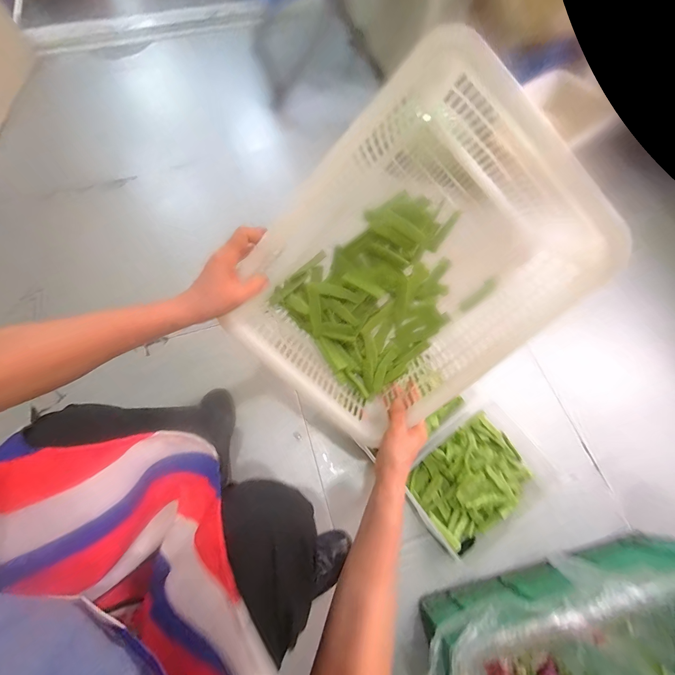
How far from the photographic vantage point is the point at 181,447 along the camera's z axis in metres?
0.33

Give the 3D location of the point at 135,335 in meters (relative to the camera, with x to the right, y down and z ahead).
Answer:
(-0.217, -0.002, 0.349)

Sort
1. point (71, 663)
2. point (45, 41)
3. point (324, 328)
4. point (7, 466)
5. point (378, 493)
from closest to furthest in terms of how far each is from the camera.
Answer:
1. point (71, 663)
2. point (7, 466)
3. point (378, 493)
4. point (324, 328)
5. point (45, 41)

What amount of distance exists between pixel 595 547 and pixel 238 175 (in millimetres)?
2090

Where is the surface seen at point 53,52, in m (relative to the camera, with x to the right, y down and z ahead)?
(-1.041, -1.043, 1.189)

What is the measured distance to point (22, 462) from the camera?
0.24 meters

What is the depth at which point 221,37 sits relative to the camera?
1.40 meters

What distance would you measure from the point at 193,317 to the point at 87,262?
1243mm

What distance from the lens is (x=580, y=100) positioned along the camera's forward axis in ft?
3.15

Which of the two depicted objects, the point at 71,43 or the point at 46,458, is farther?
the point at 71,43

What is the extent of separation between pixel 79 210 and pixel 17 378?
1.17 meters

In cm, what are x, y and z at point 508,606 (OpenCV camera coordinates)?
(25.1, 39.5, 47.6)

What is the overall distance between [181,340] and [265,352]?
47.1 centimetres

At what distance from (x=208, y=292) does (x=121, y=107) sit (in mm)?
1532

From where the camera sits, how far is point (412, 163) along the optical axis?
437 millimetres

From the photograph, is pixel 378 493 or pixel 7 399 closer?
pixel 7 399

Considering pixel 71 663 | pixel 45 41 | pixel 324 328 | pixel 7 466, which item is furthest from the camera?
pixel 45 41

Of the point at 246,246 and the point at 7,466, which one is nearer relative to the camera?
the point at 7,466

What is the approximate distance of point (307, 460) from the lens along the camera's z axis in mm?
732

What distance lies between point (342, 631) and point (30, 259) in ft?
4.87

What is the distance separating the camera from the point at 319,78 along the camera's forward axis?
1.47 meters

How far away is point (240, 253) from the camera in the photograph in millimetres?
375

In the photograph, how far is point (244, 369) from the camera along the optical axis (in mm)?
779
